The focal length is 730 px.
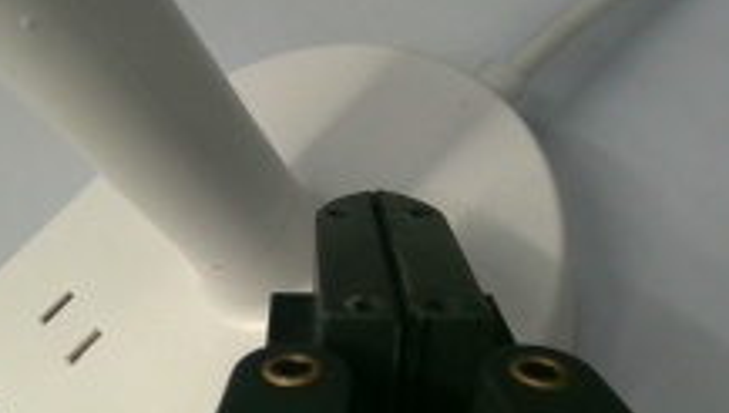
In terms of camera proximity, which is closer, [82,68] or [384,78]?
[82,68]

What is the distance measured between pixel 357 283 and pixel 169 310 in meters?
0.065

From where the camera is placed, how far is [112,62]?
7.9 cm

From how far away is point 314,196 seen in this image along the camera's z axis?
13.7 centimetres

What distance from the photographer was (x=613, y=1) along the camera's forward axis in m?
0.171

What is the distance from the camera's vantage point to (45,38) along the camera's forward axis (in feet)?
0.241

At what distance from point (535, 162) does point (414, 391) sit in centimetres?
6.3

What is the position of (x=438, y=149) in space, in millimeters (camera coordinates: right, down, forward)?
(13, -10, 135)

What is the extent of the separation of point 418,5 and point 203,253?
4.46 inches

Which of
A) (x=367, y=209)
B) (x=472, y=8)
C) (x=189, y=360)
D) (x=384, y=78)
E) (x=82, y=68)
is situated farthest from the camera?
(x=472, y=8)

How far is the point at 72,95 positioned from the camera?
8.1cm

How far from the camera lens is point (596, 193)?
156mm

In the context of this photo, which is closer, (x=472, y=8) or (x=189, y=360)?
(x=189, y=360)

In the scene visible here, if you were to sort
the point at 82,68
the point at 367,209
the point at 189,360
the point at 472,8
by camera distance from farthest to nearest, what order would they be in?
the point at 472,8, the point at 189,360, the point at 367,209, the point at 82,68

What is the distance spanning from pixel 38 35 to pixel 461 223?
75mm

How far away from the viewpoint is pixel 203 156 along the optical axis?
97mm

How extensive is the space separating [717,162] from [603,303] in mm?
38

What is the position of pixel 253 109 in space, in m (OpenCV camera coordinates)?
(-0.024, -0.021, 0.155)

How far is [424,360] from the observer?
0.243 feet

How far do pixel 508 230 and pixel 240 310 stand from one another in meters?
0.048

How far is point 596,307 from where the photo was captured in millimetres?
143

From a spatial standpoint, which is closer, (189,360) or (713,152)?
(189,360)

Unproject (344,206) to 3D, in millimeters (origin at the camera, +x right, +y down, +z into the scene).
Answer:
(-3, 0, 98)
